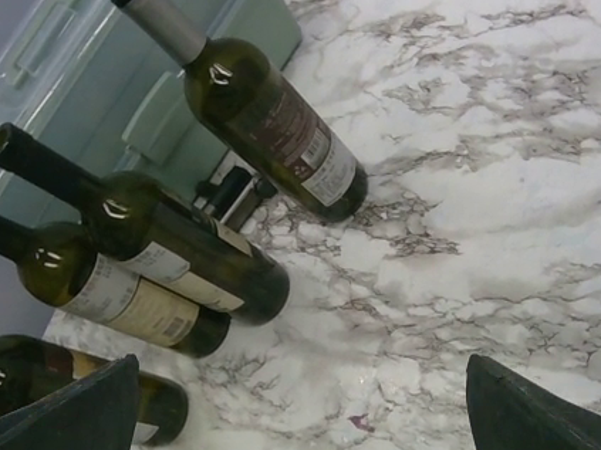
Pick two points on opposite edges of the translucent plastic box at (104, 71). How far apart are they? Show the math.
Actual size ≈ 26.6 cm
Edge pixels: (24, 18), (225, 152)
Size in pixels = √((225 - 24)² + (152 - 18)²) = 242 px
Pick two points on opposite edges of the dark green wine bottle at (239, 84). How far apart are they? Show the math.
Actual size ≈ 7.0 cm
Edge pixels: (202, 122), (266, 58)
Size in pixels = √((266 - 202)² + (122 - 58)²) = 91 px
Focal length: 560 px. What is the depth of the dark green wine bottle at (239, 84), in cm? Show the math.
Distance from the camera = focal length · actual size / size in pixels = 560 · 7.0 / 91 = 43.1 cm
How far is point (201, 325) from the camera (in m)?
0.561
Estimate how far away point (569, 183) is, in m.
0.456
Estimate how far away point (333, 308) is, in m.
0.536
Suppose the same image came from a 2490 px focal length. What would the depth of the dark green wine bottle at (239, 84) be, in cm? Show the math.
Distance from the camera = focal length · actual size / size in pixels = 2490 · 7.0 / 91 = 191.5 cm
